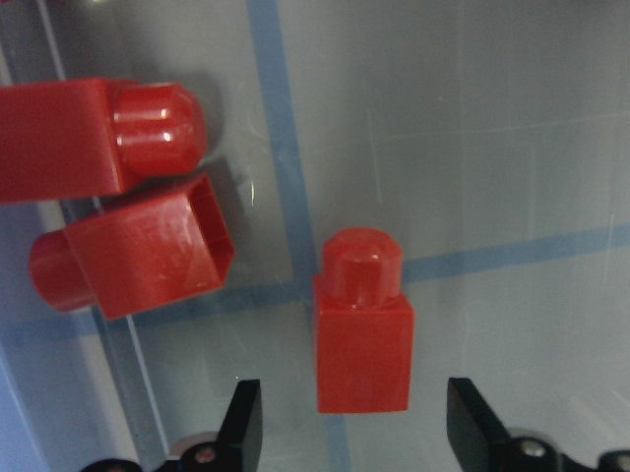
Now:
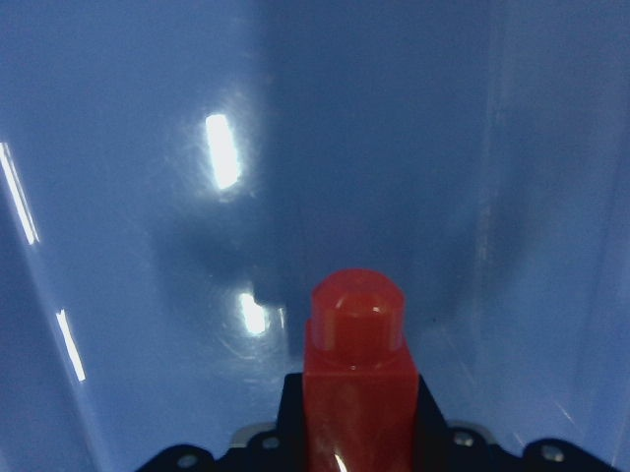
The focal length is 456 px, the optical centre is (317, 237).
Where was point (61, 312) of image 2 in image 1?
out of view
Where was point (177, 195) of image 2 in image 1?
out of view
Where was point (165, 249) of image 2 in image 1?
out of view
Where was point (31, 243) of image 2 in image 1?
out of view
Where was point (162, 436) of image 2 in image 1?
out of view
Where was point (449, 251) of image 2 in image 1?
out of view
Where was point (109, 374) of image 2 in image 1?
out of view
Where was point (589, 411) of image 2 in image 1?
out of view
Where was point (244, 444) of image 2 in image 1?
on the gripper
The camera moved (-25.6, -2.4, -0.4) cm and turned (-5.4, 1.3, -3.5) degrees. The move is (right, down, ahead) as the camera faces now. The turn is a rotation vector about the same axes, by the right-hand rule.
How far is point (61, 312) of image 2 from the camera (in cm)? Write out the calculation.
In image 1: out of view, so can't triangulate
Depth by eye: about 15.3 cm
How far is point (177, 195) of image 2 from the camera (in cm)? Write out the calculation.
In image 1: out of view, so can't triangulate
Depth by eye: about 14.1 cm
